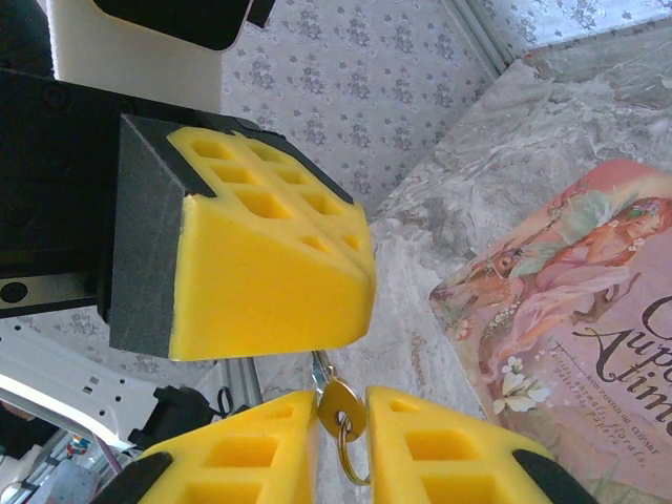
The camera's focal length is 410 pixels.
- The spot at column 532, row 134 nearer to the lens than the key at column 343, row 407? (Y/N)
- N
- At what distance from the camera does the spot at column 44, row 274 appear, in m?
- about 0.113 m
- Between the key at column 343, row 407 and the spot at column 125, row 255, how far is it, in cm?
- about 6.1 cm
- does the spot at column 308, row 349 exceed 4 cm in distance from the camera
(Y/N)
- Y
